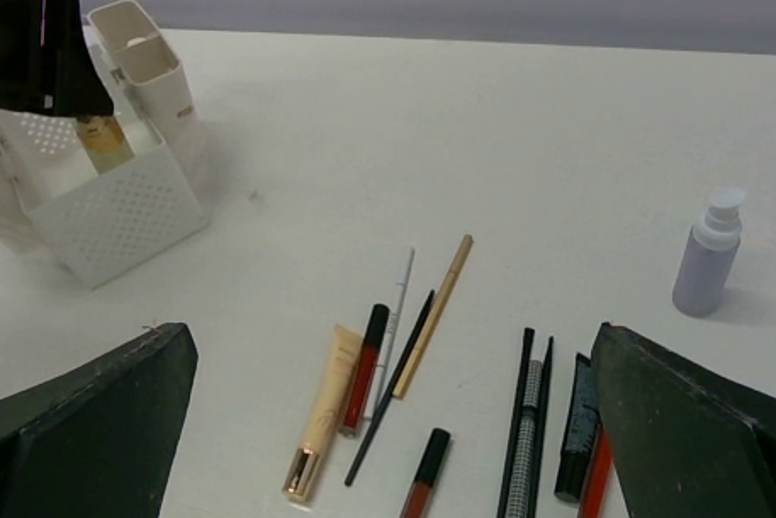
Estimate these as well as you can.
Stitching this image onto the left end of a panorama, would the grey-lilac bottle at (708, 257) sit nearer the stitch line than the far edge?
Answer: yes
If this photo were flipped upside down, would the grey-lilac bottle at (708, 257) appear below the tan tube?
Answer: yes
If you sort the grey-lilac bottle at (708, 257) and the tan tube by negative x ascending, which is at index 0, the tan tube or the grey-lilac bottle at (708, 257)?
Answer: the grey-lilac bottle
